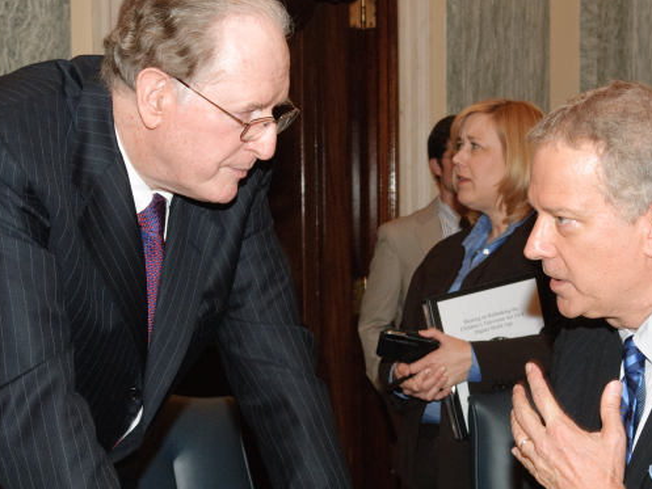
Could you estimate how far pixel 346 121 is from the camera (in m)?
5.03

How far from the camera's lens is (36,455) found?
1523mm

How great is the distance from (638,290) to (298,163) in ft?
11.3

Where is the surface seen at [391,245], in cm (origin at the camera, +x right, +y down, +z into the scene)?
(24, 1, 447)

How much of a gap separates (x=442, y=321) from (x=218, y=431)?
984mm

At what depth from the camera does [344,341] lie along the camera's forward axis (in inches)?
199

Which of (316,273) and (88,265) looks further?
(316,273)

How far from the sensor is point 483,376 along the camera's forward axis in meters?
3.11

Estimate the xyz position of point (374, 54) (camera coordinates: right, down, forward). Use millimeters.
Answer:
(201, -778, 5016)

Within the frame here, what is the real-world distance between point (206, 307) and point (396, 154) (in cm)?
320

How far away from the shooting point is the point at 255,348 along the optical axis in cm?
200

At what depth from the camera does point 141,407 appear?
1862 mm

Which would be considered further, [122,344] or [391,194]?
[391,194]

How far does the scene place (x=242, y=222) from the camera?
194 centimetres

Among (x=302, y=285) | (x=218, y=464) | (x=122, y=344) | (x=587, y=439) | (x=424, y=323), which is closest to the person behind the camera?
(x=587, y=439)

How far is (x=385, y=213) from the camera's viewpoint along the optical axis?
504 centimetres

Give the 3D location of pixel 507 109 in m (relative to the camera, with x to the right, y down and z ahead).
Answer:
(0.53, -0.39, 3.52)

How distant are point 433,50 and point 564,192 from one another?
3479mm

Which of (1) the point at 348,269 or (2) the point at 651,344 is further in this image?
(1) the point at 348,269

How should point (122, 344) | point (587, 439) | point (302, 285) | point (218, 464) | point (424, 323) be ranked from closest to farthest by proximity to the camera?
point (587, 439) → point (122, 344) → point (218, 464) → point (424, 323) → point (302, 285)

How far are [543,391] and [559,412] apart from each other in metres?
0.04

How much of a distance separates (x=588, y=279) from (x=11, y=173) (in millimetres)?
783

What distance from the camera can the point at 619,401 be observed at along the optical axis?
152 cm
